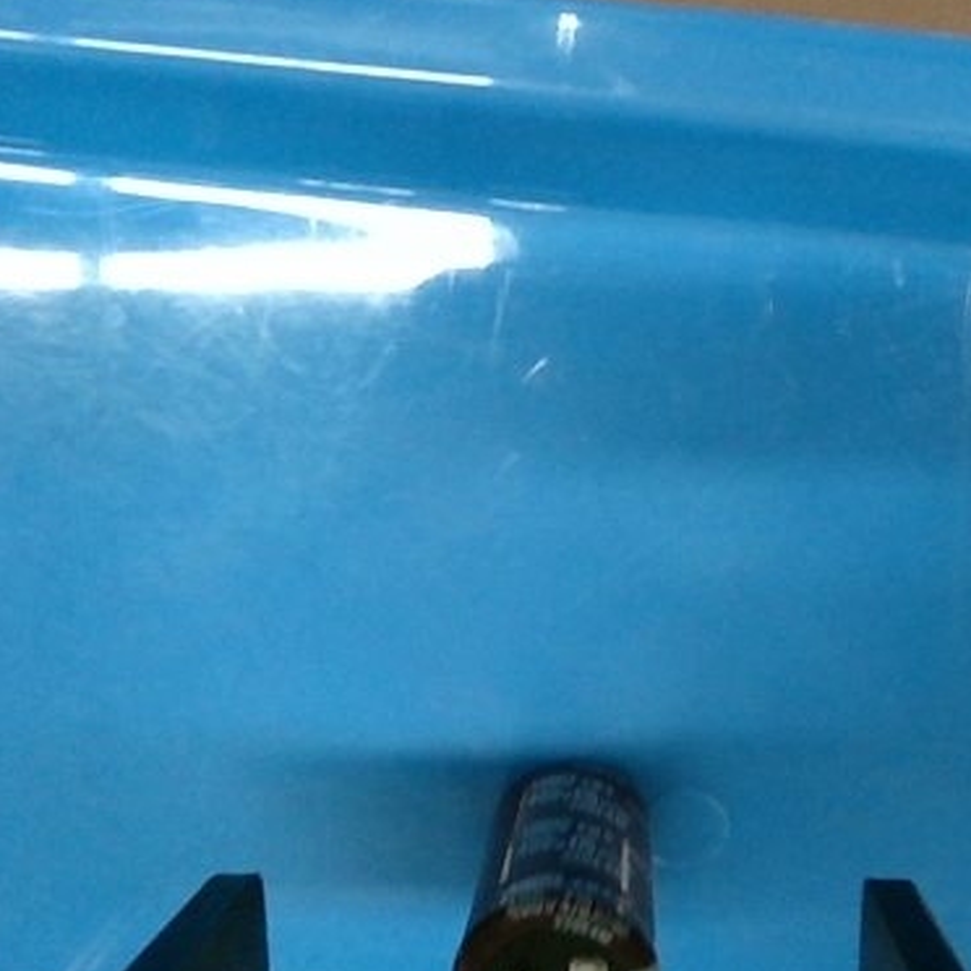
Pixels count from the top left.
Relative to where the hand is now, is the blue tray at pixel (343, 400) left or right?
left
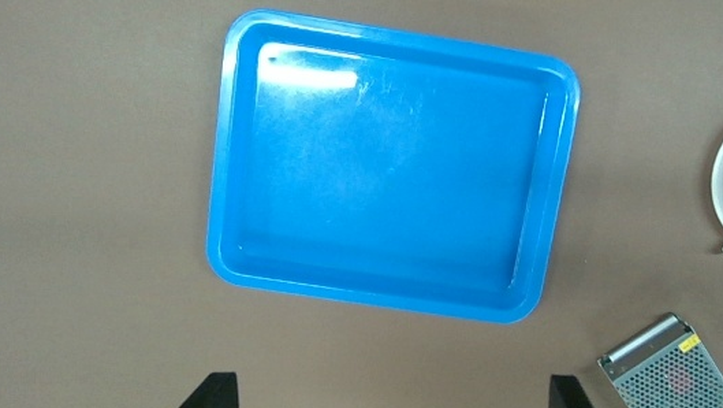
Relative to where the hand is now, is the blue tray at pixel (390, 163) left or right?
left
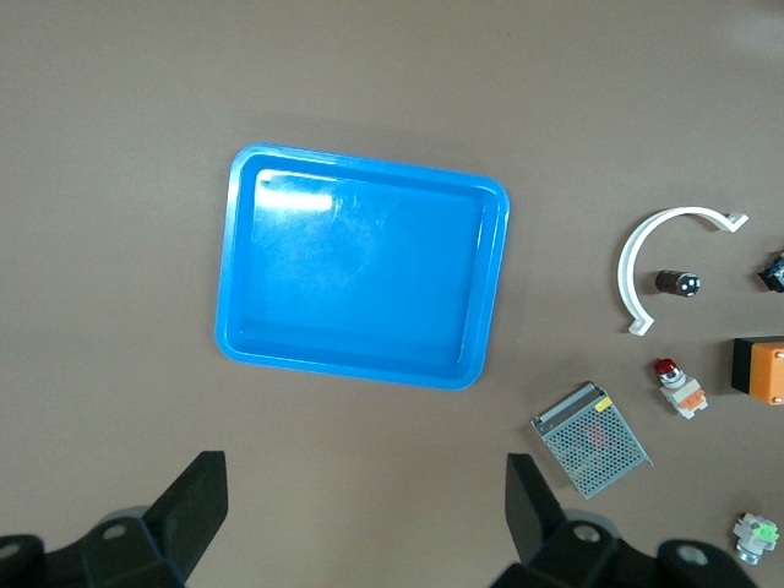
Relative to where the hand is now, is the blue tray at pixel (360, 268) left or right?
left
